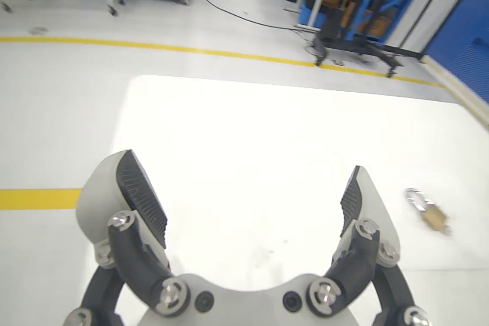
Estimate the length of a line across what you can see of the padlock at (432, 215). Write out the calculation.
Physical size ≈ 9.4 cm
Edge pixels: (407, 188), (448, 232)
Size in pixels = √((448 - 407)² + (232 - 188)²) = 60 px
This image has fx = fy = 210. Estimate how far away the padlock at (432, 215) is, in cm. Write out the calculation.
Distance = focal length × physical size / size in pixels = 210 × 9.4 / 60 = 32.9 cm
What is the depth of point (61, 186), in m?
0.916
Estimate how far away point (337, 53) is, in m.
2.501
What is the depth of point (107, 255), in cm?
7.5
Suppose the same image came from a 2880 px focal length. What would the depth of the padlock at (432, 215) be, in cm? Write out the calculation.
Distance = focal length × physical size / size in pixels = 2880 × 9.4 / 60 = 451.2 cm
